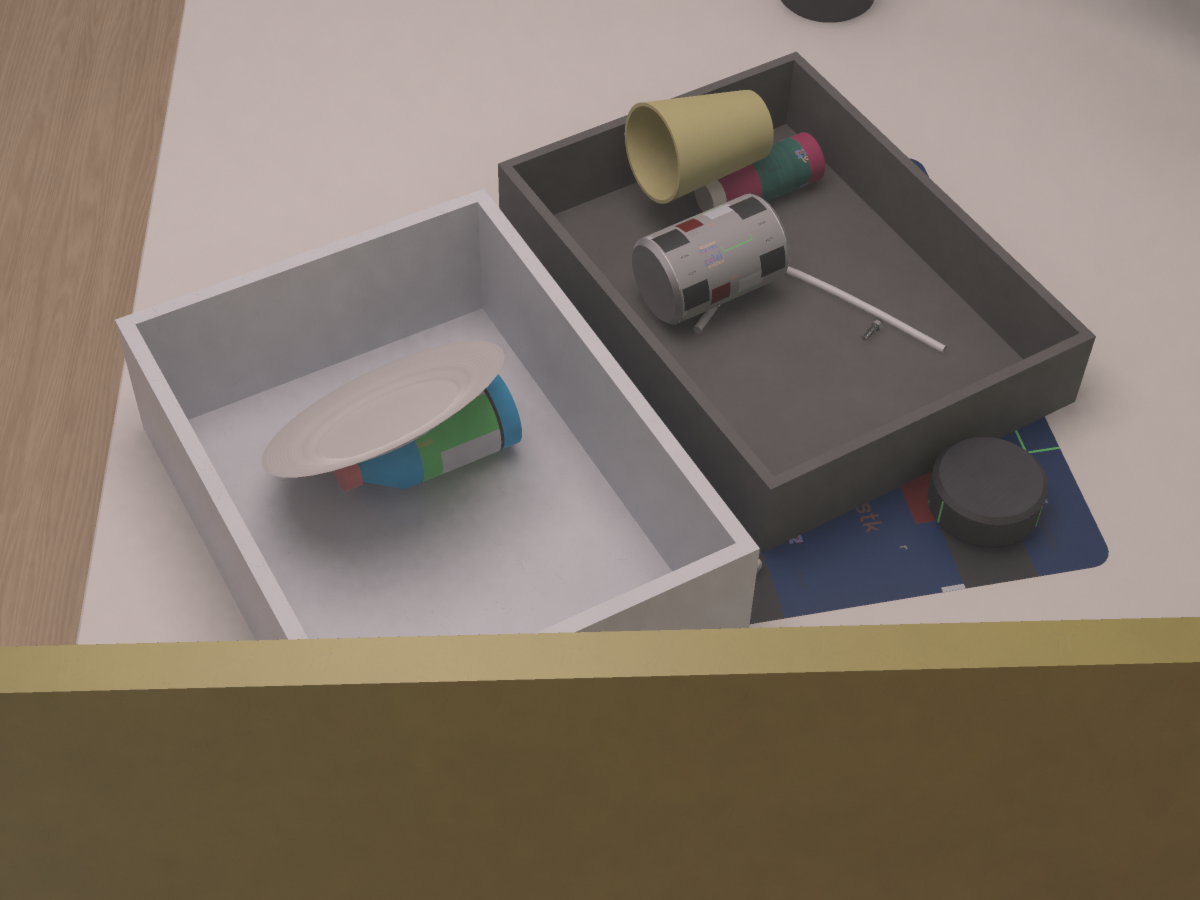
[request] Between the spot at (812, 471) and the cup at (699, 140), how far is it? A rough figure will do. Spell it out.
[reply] Thirty-three centimetres.
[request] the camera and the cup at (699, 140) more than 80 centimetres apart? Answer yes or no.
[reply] Yes.
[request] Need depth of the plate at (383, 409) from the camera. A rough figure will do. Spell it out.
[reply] One hundred thirty-six centimetres.
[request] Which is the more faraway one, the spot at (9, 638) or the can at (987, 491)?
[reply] The spot at (9, 638).
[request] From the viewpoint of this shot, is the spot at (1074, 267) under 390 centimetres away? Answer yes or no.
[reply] Yes.
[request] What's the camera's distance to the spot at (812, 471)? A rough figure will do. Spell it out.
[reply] One hundred thirty-two centimetres.
